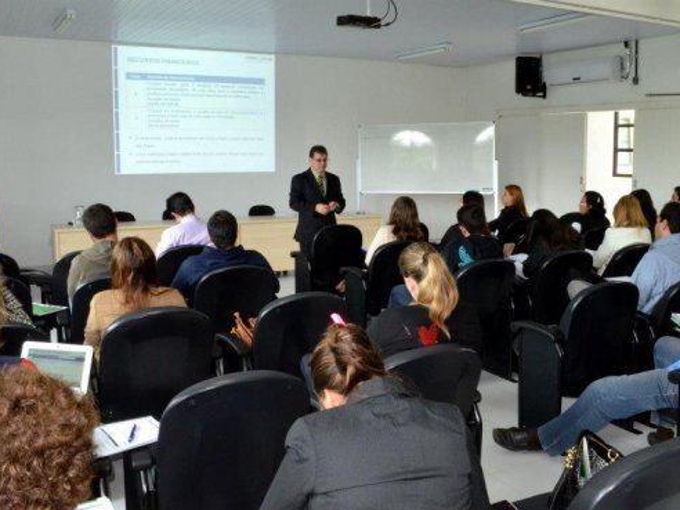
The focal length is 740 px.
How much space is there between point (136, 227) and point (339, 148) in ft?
12.9

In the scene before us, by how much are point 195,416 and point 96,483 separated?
0.54 meters

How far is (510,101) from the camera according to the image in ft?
36.1

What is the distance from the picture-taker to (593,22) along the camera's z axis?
7.80 meters

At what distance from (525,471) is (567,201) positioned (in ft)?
24.5

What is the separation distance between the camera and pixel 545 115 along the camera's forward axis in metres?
10.5

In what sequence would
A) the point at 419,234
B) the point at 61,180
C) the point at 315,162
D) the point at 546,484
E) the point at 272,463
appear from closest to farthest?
the point at 272,463 → the point at 546,484 → the point at 419,234 → the point at 315,162 → the point at 61,180

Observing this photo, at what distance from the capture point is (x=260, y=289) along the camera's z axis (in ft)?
14.1

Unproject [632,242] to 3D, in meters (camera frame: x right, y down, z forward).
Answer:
(2.16, -0.09, 5.45)

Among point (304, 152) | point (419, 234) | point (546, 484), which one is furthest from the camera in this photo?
point (304, 152)

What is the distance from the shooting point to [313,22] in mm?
7764

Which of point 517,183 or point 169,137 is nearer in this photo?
point 169,137

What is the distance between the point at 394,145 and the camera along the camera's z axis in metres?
10.7

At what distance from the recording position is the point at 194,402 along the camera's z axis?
2146 millimetres

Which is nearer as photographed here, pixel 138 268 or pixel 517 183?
pixel 138 268

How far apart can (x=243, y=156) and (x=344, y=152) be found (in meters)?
1.70

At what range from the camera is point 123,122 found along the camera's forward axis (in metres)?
9.01

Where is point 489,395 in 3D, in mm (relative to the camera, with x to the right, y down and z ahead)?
(922, 866, 4544)

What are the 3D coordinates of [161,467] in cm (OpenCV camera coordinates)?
(-54, 64, 223)

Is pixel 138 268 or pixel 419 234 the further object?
pixel 419 234

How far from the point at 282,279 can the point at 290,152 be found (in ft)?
7.72

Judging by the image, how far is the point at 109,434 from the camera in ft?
7.52

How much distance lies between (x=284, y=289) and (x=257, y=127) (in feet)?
8.79
